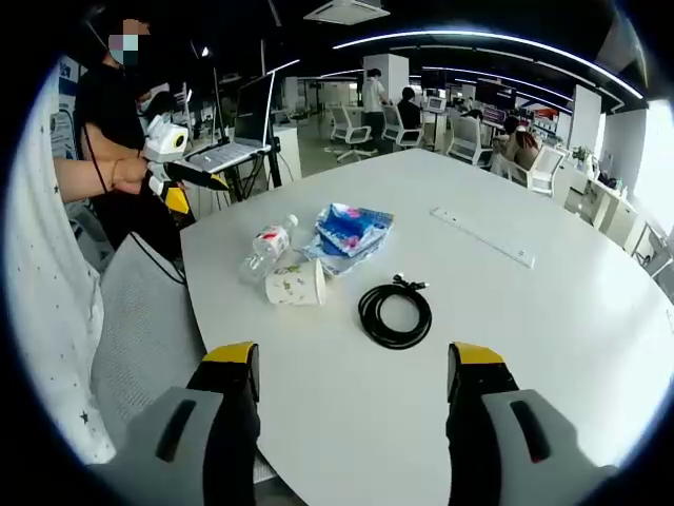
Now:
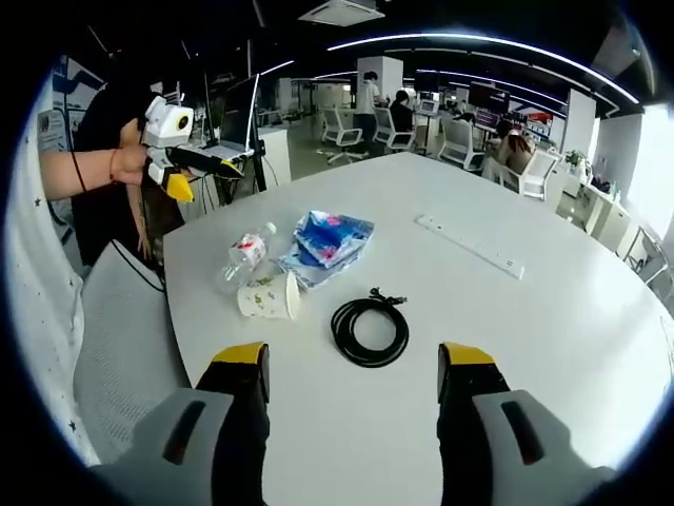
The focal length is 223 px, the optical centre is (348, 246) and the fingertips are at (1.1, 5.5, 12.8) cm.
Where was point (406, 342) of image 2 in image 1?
[429, 325]
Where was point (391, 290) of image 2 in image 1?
[412, 276]
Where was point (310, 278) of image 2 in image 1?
[335, 266]
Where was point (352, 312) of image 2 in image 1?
[377, 297]
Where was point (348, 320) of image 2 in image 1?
[374, 305]
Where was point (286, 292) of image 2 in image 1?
[316, 278]
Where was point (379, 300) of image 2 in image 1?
[402, 286]
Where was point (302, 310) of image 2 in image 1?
[329, 296]
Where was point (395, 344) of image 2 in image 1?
[419, 326]
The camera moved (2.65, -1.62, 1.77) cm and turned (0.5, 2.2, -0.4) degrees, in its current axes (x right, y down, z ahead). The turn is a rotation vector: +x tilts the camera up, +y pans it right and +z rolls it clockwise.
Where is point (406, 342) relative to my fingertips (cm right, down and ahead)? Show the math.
In image 1: (429, 325)
Lens distortion: too large to triangulate
Depth by eye ≈ 28.3 cm
Right of the camera ≈ 8.1 cm
Down from the camera ≈ 13.5 cm
From the fingertips = (right, down, depth) − fingertips = (8.1, 13.5, 28.3) − (1.1, 5.5, 12.8) = (7.0, 8.0, 15.5) cm
Between the fingers? no
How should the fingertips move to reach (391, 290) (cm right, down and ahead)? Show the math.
In image 1: (412, 276)
Lens distortion: too large to triangulate
Depth by eye ≈ 36.8 cm
Right of the camera ≈ 7.3 cm
Down from the camera ≈ 7.5 cm
From the fingertips = (right, down, depth) − fingertips = (7.3, 7.5, 36.8) − (1.1, 5.5, 12.8) = (6.2, 2.0, 24.0) cm
Between the fingers? no
